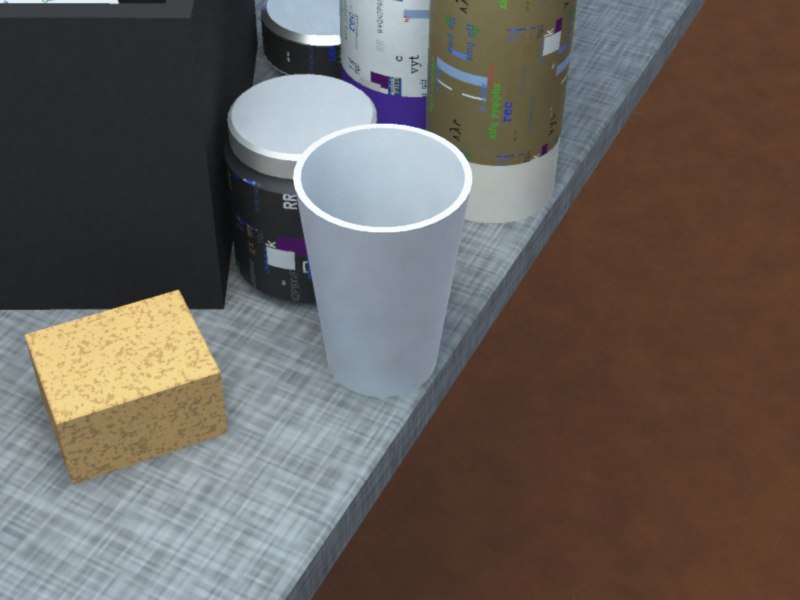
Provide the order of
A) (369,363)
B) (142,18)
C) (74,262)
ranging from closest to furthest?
(142,18), (369,363), (74,262)

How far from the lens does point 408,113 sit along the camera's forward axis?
0.719 meters

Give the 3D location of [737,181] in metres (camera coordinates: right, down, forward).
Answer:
(0.609, -0.214, 2.215)

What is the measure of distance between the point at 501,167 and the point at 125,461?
25.5cm

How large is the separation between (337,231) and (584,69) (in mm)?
353

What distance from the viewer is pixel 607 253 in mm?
2064

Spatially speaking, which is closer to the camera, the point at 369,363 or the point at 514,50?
the point at 369,363

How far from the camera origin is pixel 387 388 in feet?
1.928

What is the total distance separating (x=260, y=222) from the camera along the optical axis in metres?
0.604

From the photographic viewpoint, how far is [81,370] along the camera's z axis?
544 millimetres

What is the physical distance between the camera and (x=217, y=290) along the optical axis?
0.627m

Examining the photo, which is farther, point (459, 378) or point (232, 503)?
point (459, 378)

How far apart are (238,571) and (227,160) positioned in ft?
0.665

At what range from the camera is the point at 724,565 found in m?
1.607

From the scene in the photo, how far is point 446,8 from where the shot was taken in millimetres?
616

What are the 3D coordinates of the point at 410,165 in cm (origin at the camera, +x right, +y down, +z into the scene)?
(0.5, -6.3, 57.1)

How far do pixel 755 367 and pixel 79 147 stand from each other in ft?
4.883
